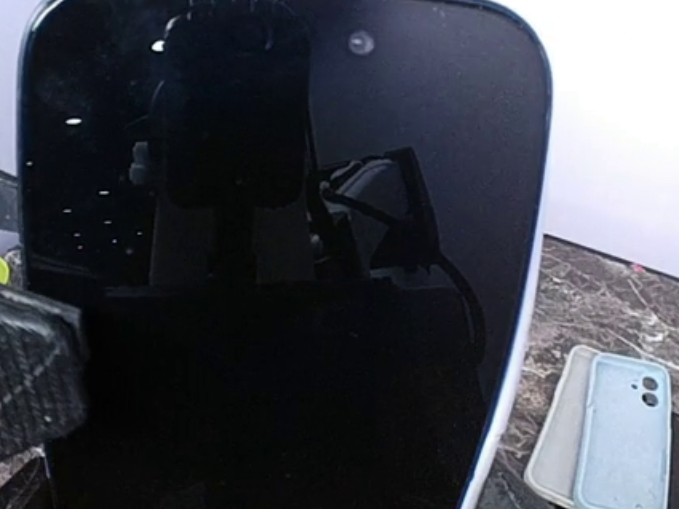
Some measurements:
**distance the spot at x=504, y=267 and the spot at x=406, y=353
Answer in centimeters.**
Roughly 1.9 centimeters

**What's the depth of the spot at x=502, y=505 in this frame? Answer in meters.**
Roughly 0.088 meters

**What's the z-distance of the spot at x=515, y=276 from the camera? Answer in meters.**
Roughly 0.082 meters

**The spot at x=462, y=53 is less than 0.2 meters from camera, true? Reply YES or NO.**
YES

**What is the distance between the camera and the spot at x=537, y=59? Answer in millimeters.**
Roughly 73 millimeters

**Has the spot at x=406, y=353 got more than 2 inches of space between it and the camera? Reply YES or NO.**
YES

